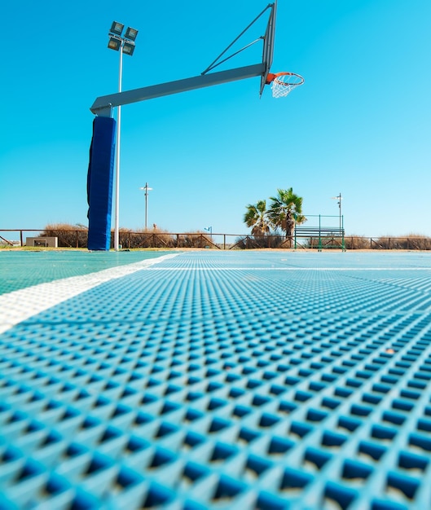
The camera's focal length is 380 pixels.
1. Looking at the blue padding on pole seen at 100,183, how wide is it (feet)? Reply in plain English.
The true width of the blue padding on pole seen at 100,183 is 1.0 feet.
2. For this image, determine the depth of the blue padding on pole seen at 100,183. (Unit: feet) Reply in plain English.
The estimated depth of the blue padding on pole seen at 100,183 from the camera is 16.0 feet.
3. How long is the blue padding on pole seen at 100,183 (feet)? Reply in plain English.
Lengthwise, the blue padding on pole seen at 100,183 comes in at around 5.5 feet.
